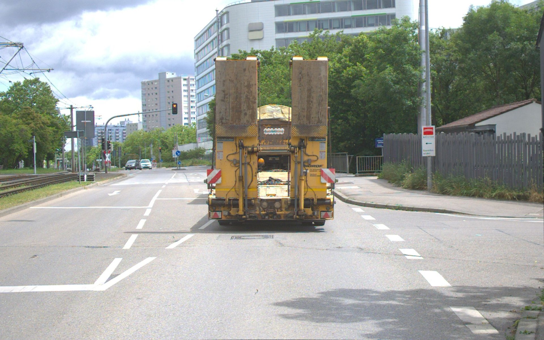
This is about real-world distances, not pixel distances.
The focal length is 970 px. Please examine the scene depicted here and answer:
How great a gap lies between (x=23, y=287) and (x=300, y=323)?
154 inches

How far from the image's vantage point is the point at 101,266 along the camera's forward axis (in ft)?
43.0

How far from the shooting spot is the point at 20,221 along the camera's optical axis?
2222cm

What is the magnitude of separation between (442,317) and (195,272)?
13.8 feet

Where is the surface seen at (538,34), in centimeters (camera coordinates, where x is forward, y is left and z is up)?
(5250, -1453, 710)

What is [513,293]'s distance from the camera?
1096 centimetres

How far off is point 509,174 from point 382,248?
46.1 feet

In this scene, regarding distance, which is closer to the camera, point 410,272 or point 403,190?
point 410,272

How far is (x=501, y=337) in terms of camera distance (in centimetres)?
830

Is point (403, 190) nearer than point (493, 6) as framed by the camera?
Yes

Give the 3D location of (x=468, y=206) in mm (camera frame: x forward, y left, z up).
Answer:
(27150, -5540, -1105)

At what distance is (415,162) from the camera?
3582 cm

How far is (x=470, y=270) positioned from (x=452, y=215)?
12516 mm

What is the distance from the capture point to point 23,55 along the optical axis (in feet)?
162

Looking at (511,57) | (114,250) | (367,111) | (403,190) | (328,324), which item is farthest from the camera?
(367,111)

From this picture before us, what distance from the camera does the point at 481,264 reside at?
13902 millimetres

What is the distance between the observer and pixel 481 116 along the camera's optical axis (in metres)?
51.1

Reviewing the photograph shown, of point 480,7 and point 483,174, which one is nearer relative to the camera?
point 483,174

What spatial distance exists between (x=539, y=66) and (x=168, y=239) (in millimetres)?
40454

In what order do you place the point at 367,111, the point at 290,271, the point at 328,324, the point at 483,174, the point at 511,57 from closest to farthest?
1. the point at 328,324
2. the point at 290,271
3. the point at 483,174
4. the point at 511,57
5. the point at 367,111

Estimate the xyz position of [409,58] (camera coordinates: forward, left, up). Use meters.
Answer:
(51.83, -7.45, 5.75)

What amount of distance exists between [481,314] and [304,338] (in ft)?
7.29

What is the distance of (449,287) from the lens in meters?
11.4
